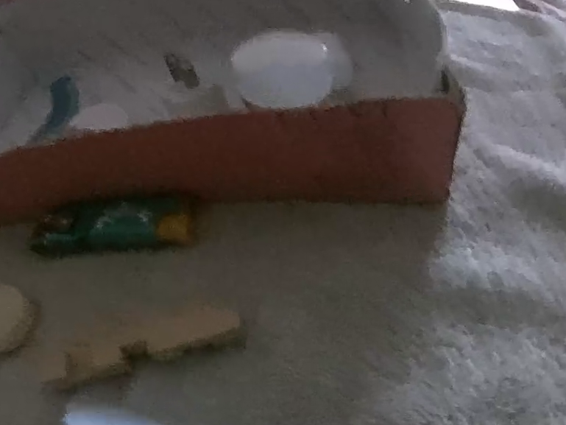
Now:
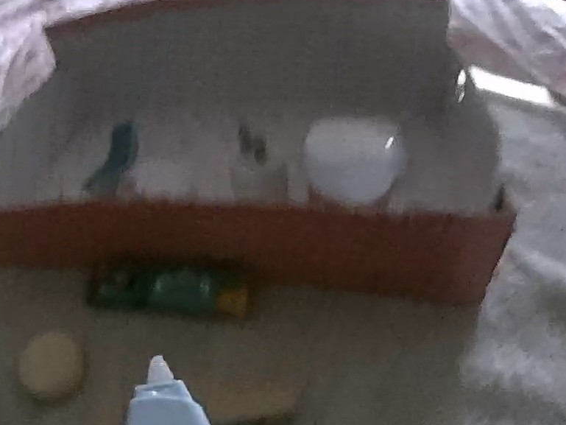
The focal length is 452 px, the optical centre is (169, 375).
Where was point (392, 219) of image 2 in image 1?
[324, 112]
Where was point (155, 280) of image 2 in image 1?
[96, 219]
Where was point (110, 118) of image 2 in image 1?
[51, 75]
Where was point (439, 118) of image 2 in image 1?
[385, 23]
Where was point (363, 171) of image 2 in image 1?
[295, 74]
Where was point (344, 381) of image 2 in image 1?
[296, 294]
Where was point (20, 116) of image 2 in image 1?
out of view
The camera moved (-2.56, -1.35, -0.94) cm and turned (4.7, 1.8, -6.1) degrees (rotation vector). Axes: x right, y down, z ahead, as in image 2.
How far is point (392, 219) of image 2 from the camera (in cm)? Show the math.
Same point in image 1: (324, 112)
Lens distortion: too large to triangulate
Estimated depth ~ 14.1 cm
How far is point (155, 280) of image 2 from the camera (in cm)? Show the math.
Same point in image 1: (96, 219)
Lens distortion: too large to triangulate
Estimated depth ~ 20.2 cm
